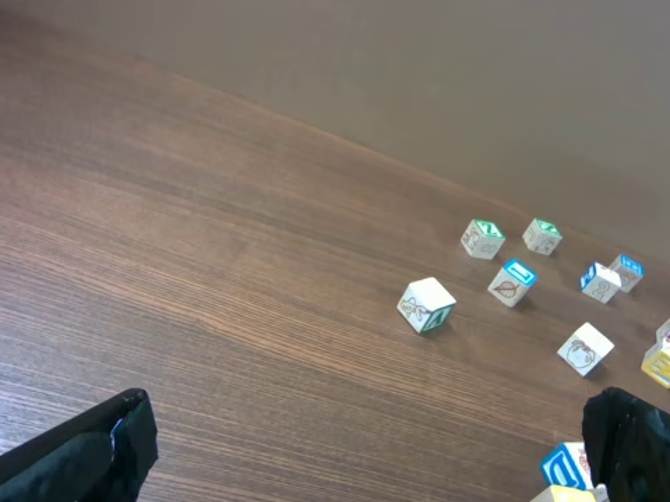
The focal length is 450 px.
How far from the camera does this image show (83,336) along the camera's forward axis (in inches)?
10.81

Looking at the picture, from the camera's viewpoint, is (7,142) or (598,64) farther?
(598,64)

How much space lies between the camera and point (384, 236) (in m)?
0.454

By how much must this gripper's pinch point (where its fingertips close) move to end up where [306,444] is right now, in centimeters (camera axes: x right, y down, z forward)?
(-2.4, 7.7, 16.7)

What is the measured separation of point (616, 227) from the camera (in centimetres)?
61.9

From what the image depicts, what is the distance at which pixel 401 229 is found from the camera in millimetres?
477

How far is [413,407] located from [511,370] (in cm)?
10.9

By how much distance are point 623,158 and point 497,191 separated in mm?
167

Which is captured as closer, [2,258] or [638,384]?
[2,258]

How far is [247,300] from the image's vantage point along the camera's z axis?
334mm

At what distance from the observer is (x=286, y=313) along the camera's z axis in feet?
1.101

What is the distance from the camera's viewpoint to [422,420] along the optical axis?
296 millimetres

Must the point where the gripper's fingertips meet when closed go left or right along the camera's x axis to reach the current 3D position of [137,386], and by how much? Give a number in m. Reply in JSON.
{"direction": "left", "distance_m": 0.117}

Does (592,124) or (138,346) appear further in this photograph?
(592,124)

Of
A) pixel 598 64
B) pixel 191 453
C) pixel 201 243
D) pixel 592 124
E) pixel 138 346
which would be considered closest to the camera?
pixel 191 453

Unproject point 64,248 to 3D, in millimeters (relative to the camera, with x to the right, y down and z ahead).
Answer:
(-181, -1, 322)

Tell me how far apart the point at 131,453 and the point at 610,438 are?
9.4cm

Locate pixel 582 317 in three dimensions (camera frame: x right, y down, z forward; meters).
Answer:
(0.260, 0.070, 0.452)

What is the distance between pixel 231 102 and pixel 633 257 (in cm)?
59.8

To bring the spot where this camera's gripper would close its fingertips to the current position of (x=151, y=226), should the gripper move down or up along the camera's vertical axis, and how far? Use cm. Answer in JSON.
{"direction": "up", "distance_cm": 5.3}

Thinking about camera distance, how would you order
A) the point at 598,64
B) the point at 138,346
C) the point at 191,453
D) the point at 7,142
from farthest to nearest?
the point at 598,64 > the point at 7,142 > the point at 138,346 > the point at 191,453

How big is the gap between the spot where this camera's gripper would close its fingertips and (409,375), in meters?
0.239

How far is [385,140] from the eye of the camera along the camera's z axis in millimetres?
606

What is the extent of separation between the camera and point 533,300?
0.450m

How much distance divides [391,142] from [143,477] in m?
0.558

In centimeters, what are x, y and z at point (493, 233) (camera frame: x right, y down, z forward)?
(16.9, -1.9, 46.9)

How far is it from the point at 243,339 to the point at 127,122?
0.952ft
